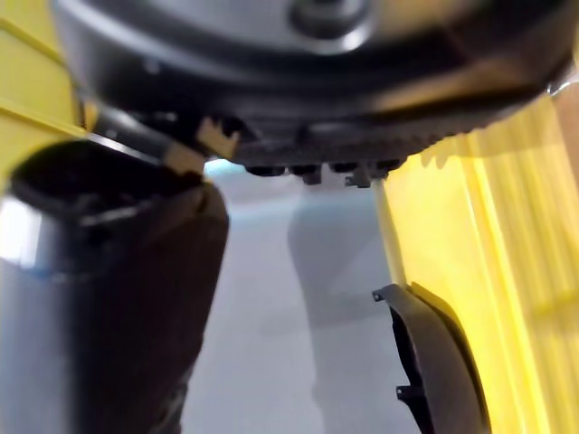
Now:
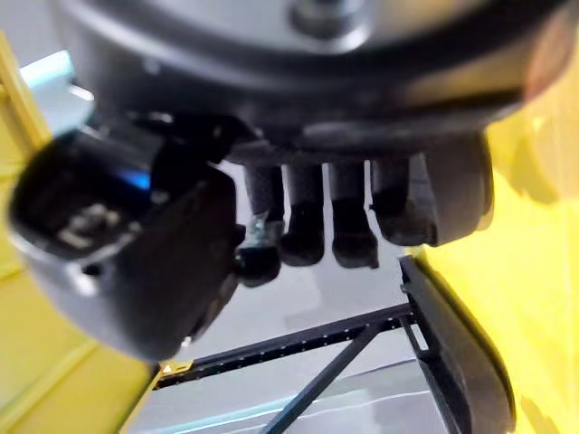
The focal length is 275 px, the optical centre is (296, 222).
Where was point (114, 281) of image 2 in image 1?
on the gripper
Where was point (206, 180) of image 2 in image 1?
on the gripper
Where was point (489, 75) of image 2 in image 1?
on the gripper
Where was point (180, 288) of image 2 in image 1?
on the gripper
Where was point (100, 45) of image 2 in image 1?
on the gripper
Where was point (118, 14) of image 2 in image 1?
on the gripper
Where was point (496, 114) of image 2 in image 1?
on the gripper
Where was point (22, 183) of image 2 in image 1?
on the gripper
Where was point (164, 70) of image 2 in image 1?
on the gripper
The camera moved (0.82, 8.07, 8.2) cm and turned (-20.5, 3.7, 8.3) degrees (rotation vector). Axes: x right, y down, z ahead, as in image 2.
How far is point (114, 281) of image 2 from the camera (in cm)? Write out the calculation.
Same point in image 1: it moves with the camera, so can't triangulate
Depth: about 4.6 cm
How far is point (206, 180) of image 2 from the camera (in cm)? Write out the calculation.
Same point in image 1: it moves with the camera, so can't triangulate
Depth: about 6.0 cm
